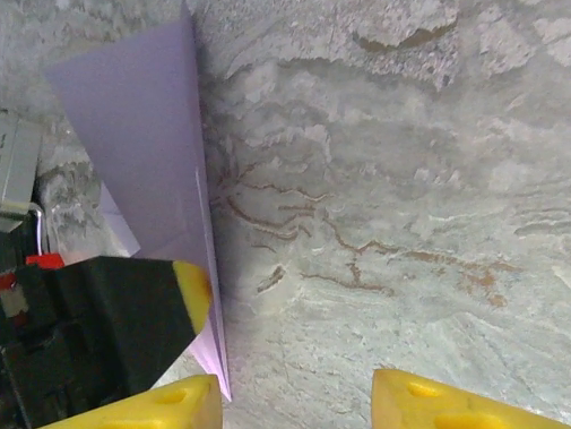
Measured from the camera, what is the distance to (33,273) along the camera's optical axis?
0.532ft

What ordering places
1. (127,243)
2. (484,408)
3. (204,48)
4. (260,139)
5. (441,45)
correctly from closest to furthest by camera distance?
(484,408)
(441,45)
(260,139)
(204,48)
(127,243)

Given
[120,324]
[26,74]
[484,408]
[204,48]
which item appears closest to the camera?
[484,408]

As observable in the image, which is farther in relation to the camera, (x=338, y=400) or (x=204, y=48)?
(x=204, y=48)

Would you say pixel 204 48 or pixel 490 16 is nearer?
pixel 490 16

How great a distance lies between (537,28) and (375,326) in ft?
0.366

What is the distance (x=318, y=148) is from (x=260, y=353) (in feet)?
0.360

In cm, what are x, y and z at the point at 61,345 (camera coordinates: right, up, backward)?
(-7.7, -4.5, -15.1)

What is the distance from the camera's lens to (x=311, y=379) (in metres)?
0.198

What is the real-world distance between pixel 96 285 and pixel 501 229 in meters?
0.147

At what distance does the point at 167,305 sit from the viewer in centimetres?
18.9

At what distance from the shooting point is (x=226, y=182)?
231 mm

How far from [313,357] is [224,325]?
0.068 meters

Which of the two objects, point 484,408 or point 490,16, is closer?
point 484,408

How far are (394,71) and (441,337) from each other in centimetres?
9.3

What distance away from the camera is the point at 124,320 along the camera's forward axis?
0.174 m

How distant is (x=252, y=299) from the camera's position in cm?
22.5

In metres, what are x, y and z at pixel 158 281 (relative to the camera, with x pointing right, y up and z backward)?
(-0.054, -0.029, -0.189)

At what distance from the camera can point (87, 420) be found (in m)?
0.070

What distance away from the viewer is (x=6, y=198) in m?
0.173

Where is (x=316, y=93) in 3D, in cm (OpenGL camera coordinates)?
(1.2, 4.9, -18.0)

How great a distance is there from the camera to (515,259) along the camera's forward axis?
0.424 ft

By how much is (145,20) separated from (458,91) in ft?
0.702
